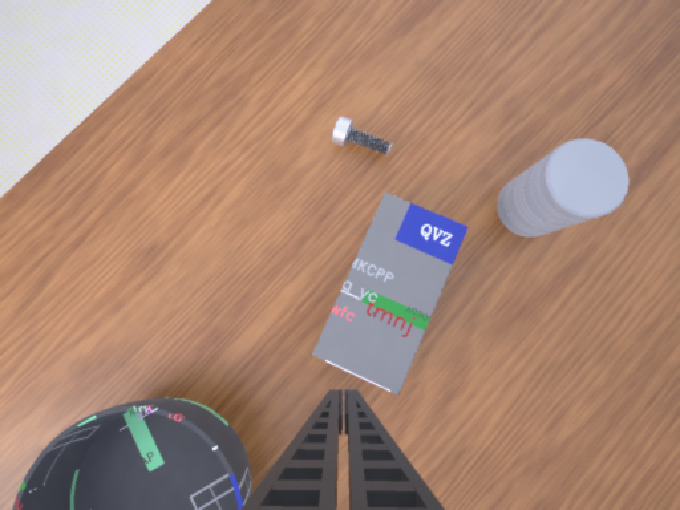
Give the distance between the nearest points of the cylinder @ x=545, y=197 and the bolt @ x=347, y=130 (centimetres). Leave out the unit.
8.3
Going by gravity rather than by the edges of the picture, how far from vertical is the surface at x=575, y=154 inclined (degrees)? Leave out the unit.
90
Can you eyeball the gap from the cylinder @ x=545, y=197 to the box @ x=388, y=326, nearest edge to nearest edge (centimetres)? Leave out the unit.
3.8
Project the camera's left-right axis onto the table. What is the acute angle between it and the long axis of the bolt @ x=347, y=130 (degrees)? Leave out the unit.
22
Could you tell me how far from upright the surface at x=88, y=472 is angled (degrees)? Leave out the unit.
90
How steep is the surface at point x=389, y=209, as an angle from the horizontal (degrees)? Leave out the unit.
0
